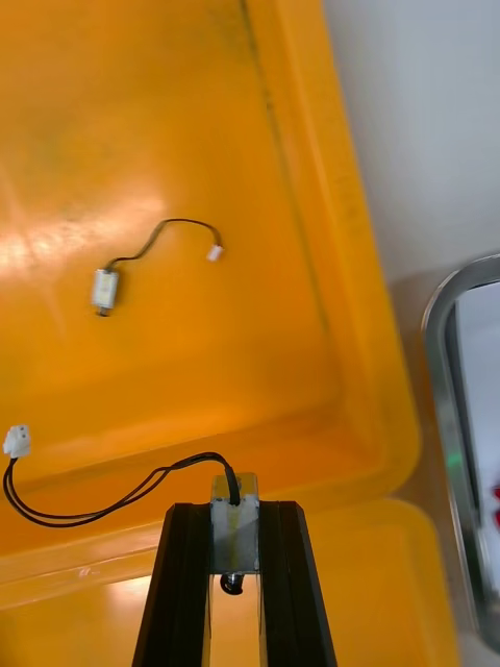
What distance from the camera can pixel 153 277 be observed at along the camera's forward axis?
23.7 centimetres

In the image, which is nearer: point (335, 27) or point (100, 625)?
point (335, 27)

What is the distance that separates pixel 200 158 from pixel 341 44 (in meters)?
0.09

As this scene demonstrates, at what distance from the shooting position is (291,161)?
0.719ft

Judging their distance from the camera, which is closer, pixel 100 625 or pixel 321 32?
pixel 321 32

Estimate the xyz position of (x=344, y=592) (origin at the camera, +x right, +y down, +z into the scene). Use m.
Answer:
(0.072, 0.185, 0.278)

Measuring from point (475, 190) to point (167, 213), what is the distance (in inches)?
6.70

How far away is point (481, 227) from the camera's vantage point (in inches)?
8.91

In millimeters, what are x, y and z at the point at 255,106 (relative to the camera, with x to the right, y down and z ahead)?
(8, -115, 215)

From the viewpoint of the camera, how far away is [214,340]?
244 millimetres

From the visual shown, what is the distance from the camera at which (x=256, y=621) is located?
0.29 metres

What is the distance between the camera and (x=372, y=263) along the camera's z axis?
16.7cm

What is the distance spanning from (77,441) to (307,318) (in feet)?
0.54

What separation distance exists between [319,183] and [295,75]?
4.1cm

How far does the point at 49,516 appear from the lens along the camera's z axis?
8.96 inches

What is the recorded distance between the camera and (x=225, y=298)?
23.8 cm

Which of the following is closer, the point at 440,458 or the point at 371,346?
the point at 371,346

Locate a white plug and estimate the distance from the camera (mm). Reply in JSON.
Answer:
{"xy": [16, 440], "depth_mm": 261}
